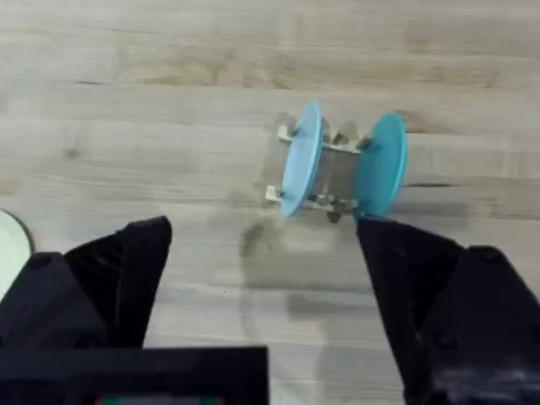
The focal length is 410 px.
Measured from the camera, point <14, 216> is 47 centimeters away.
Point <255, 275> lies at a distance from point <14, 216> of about 29 centimeters.
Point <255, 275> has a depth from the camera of 46 centimeters.
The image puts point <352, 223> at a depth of 46 centimeters.
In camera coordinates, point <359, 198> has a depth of 42 centimeters.
